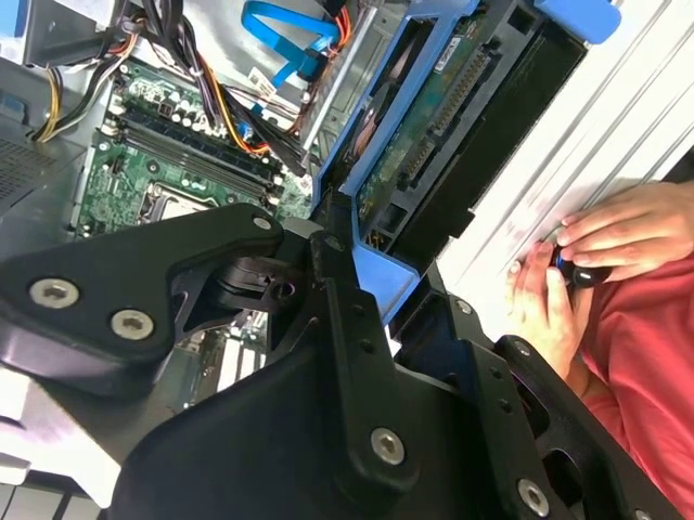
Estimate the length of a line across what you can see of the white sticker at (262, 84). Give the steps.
True size ≈ 2.6 cm
Endpoints: (250, 71), (272, 95)
Size in pixels = sqrt((272 - 250)^2 + (95 - 71)^2) = 33 px
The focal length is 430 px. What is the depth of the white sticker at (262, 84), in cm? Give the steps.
Depth = focal length * true size / size in pixels = 430 * 2.6 / 33 = 33.9 cm
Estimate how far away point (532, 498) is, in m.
0.068
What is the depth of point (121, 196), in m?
0.412
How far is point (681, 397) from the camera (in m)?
0.591
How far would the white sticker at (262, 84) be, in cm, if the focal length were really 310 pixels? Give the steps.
Depth = focal length * true size / size in pixels = 310 * 2.6 / 33 = 24.4 cm
